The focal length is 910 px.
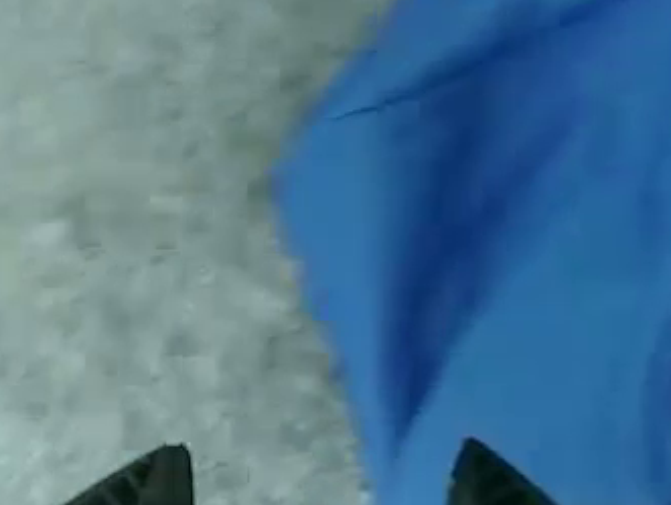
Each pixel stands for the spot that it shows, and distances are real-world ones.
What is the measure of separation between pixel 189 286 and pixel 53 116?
62 millimetres

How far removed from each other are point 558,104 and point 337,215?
0.174 feet

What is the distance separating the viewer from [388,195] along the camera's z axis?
0.21m

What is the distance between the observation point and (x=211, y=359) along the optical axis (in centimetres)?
24.6

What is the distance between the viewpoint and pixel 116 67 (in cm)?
25.4

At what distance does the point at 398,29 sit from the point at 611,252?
7.1 cm

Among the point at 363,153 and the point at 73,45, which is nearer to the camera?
the point at 363,153

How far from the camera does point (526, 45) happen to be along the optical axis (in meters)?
0.21

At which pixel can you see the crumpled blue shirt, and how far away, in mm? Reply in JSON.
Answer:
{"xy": [572, 199], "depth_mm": 199}

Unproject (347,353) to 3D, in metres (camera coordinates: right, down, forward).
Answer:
(0.003, 0.024, 0.215)

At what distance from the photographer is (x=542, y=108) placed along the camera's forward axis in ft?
0.68

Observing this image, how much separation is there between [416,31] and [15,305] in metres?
0.13

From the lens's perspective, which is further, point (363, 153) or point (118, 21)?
point (118, 21)

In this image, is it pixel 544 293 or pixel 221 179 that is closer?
pixel 544 293

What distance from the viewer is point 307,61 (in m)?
0.25

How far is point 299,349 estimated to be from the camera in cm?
24.4

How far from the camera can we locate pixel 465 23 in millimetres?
210

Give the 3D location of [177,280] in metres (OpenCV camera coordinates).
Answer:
(-0.043, 0.008, 0.248)
